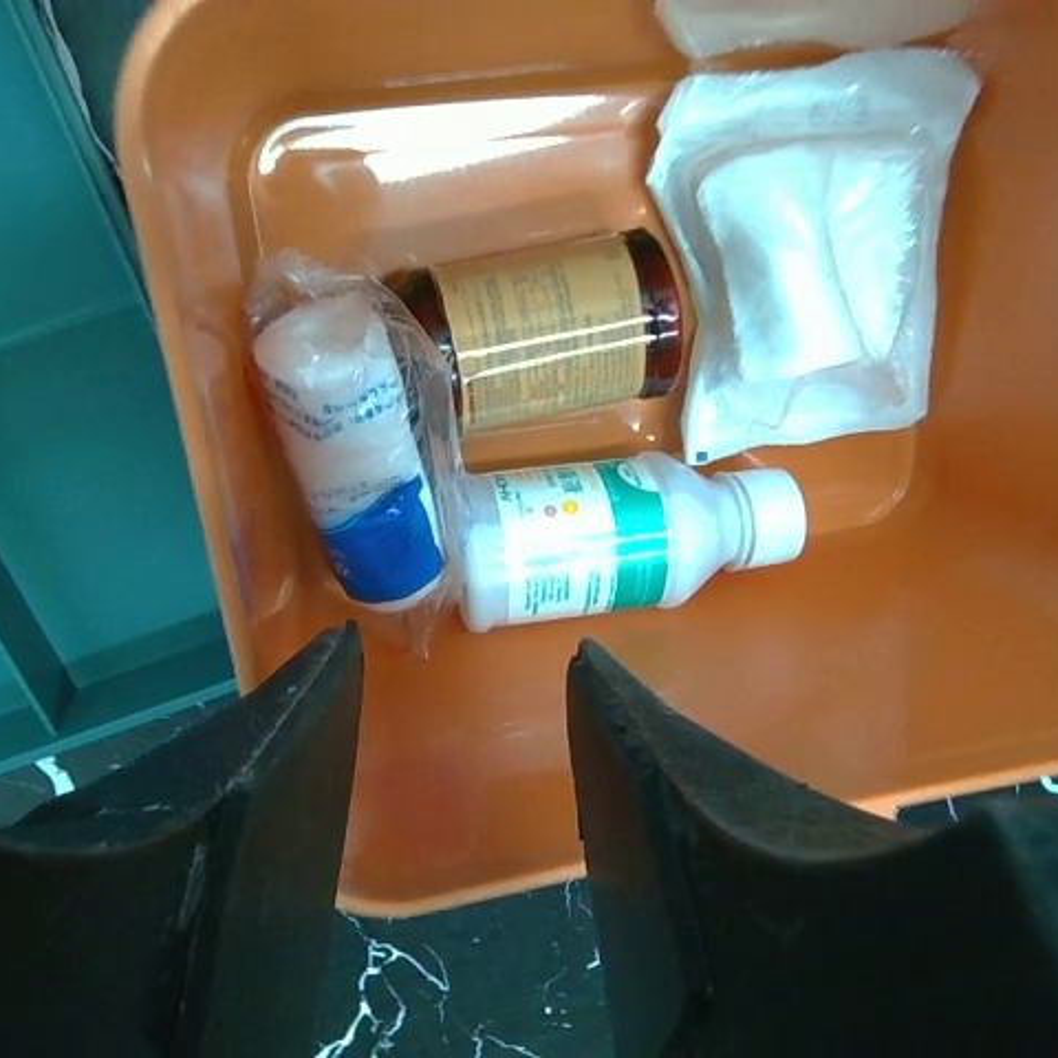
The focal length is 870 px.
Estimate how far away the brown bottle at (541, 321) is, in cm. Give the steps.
Physical size: about 4.2 cm
Edges: (527, 249), (561, 417)
Size in the image = sqrt((561 - 527)^2 + (417 - 249)^2) = 171 px
Depth = focal length * physical size / size in the image = 870 * 4.2 / 171 = 21.4 cm
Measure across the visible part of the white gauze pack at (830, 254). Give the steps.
Physical size: about 10.5 cm
Edges: (805, 66), (854, 433)
Size in the image = sqrt((854 - 805)^2 + (433 - 66)^2) = 370 px
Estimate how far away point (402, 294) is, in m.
0.217
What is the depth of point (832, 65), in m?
0.230
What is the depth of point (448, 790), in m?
0.191
